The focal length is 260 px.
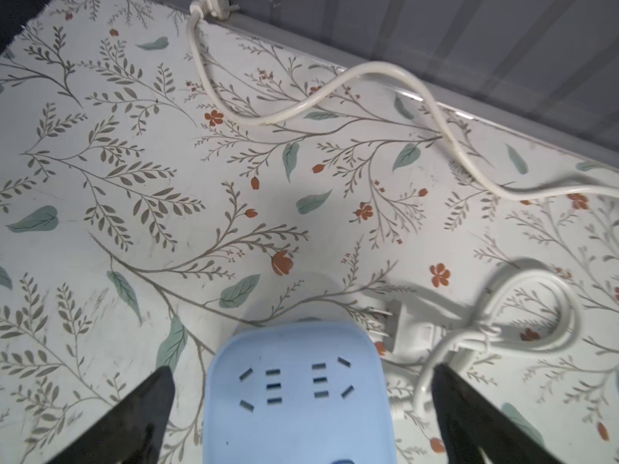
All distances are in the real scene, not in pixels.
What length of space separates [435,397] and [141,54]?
30.9 centimetres

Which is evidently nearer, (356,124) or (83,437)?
(83,437)

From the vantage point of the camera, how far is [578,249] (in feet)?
0.707

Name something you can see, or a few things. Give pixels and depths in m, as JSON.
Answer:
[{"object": "light-blue socket block", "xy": [298, 418], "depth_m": 0.135}, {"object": "counter", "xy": [91, 201], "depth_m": 0.185}]

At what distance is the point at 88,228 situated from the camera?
7.07 inches

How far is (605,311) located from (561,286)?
4.7 cm

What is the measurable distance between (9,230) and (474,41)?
39.2 cm

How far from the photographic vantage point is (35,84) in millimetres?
207

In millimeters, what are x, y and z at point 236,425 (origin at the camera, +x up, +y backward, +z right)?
(-92, -131, -37)

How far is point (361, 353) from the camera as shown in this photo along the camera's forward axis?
0.148 metres

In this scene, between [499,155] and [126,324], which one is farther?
[499,155]

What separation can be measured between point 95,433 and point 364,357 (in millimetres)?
121

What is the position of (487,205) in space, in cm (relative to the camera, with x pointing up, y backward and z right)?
(2.0, -21.8, 14.6)

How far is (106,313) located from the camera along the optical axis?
16.6 cm

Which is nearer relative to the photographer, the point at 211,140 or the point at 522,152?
the point at 211,140

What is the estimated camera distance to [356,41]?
26.7 centimetres

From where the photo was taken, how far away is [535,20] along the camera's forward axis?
0.688 feet

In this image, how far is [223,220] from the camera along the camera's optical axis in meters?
0.192
